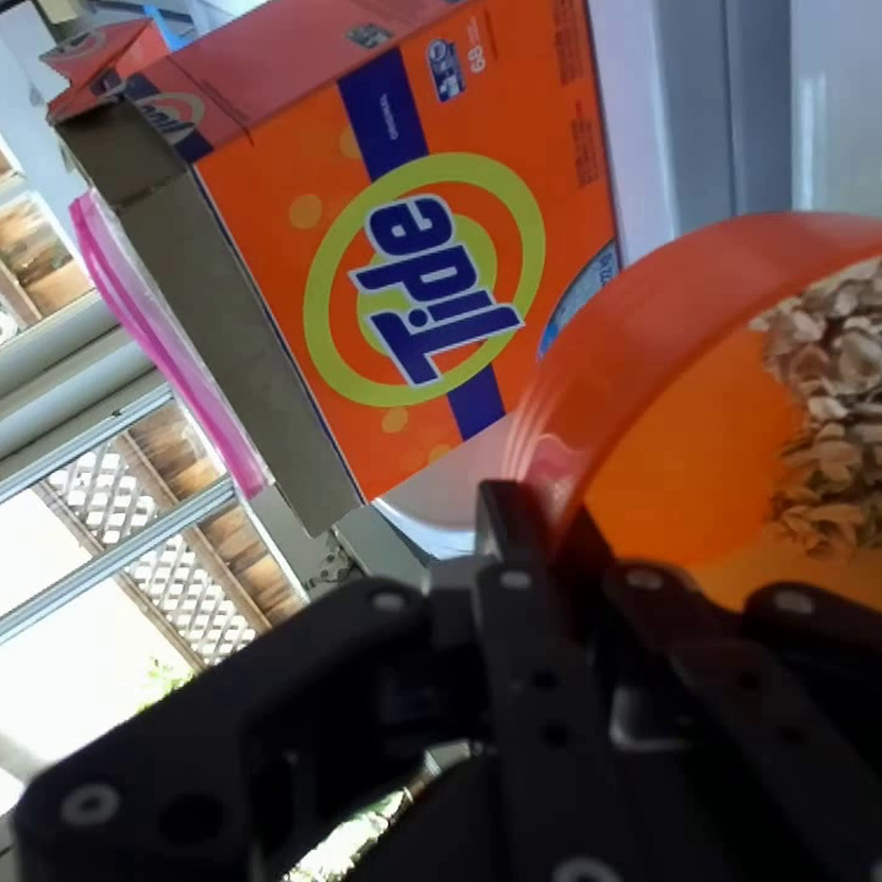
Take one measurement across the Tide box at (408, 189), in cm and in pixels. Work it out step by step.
True size: about 21.6 cm
Edges: (182, 330), (591, 76)
Apparent size = sqrt((591 - 182)^2 + (330 - 76)^2) = 481 px
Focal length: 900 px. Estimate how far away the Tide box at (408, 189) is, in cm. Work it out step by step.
Depth = focal length * true size / apparent size = 900 * 21.6 / 481 = 40.4 cm
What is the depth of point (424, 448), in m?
0.506
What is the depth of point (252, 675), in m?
0.104
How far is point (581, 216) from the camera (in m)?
0.454
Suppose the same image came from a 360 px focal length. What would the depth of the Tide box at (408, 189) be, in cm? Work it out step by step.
Depth = focal length * true size / apparent size = 360 * 21.6 / 481 = 16.2 cm
